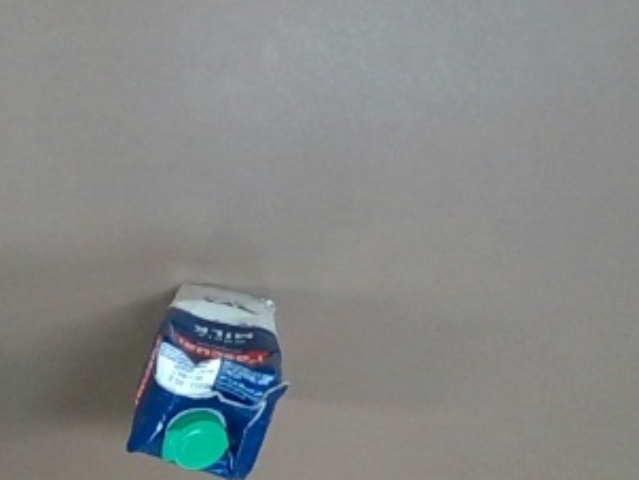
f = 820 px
> Does point 284,286 sit beyond the 20 inches mark from the camera?
Yes
> Can you tell how far point 595,45 is from the camera? In inches, please.
24.3 inches
> Quick one: depth of point 458,252? In inches, please.
24.6 inches
> From where this photo was taken, how far away is point 568,341? In inches, please.
25.4 inches
